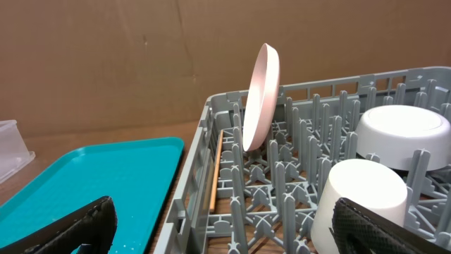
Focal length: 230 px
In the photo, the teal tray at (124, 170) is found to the left of the gripper.
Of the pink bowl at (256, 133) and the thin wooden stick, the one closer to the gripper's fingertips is the pink bowl.
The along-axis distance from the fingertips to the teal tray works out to thirty-two centimetres.
